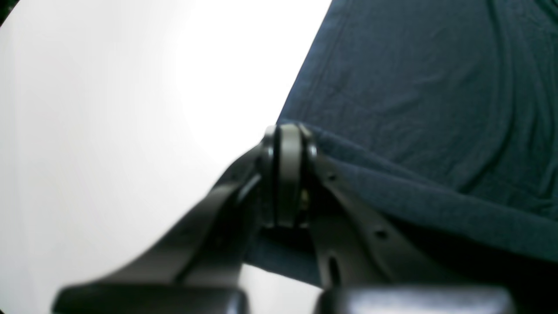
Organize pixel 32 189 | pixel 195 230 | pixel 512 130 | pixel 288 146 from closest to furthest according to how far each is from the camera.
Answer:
pixel 195 230
pixel 288 146
pixel 32 189
pixel 512 130

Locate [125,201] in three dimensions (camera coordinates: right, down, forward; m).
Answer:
(-0.113, 0.030, 0.168)

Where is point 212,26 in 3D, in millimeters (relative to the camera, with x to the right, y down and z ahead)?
(-63, -119, 211)

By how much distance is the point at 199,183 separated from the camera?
0.583 ft

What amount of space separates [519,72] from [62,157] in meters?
0.420

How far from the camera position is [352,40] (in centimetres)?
22.4

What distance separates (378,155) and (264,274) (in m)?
0.131

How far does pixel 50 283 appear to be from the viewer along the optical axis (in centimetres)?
15.1

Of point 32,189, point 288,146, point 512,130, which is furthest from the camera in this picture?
point 512,130

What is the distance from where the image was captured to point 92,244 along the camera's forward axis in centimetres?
16.0

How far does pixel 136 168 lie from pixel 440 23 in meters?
0.316

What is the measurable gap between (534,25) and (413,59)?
0.172 m

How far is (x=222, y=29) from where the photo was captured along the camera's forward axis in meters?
0.211

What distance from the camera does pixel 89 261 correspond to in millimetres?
157

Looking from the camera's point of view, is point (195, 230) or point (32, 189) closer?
point (195, 230)

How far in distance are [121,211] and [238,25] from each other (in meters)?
0.181

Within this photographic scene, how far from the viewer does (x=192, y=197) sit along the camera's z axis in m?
0.175

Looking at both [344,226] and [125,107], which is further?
[125,107]

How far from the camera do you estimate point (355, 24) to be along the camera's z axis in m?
0.229

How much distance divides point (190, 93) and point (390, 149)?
174 millimetres

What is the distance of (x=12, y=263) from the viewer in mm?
151

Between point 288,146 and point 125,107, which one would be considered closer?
point 288,146
